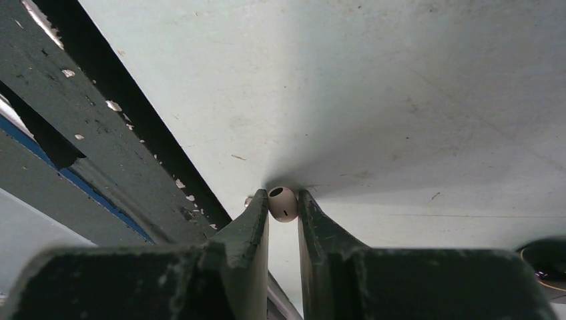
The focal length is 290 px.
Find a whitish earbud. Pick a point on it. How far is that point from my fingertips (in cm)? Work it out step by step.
Where the fingertips would meet: pixel (283, 194), depth ≈ 14.9 cm
Whitish earbud: pixel (281, 200), depth ≈ 13.9 cm
Ahead = object depth − fingertip depth = 13.9 − 14.9 = -1.0 cm
Right of the fingertips ≈ -0.1 cm
Down from the fingertips ≈ 0.1 cm
Total distance = √(ahead² + right² + down²) = √((-1.0)² + (-0.1)² + 0.1²) = 1.0 cm
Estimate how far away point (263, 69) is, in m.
0.095
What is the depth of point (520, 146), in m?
0.107
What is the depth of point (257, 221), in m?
0.099
